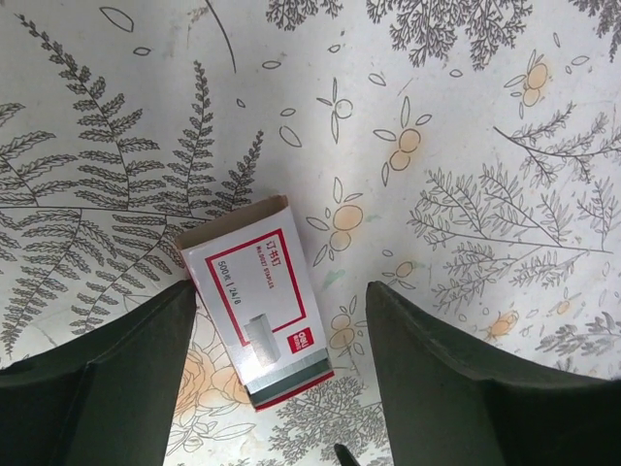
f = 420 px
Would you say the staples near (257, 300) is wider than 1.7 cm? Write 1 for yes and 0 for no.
1
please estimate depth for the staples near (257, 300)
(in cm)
It's about 15.1 cm away.
